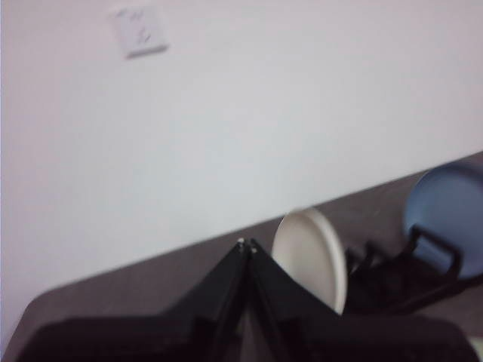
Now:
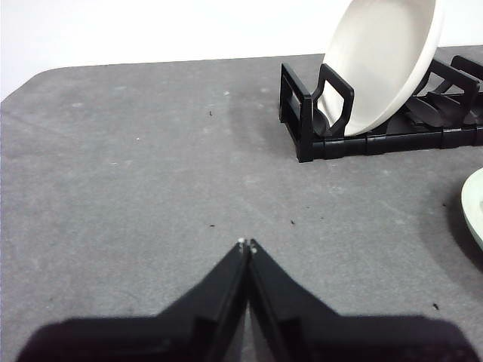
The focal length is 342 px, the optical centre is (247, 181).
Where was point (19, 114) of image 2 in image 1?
out of view
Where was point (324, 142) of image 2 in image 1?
hidden
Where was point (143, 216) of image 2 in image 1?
out of view
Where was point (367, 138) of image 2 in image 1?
hidden
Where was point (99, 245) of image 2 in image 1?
out of view
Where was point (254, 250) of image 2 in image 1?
on the gripper
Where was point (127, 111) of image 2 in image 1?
hidden
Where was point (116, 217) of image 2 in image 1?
out of view
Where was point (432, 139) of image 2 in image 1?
hidden
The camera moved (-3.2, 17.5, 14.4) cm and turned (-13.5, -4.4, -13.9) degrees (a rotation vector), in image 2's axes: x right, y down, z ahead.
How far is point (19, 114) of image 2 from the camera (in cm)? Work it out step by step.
Match in image 1: out of view, so can't triangulate
Depth ≈ 50.0 cm
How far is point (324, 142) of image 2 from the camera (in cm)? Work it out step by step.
Match in image 1: hidden, so can't triangulate
Depth ≈ 37.5 cm
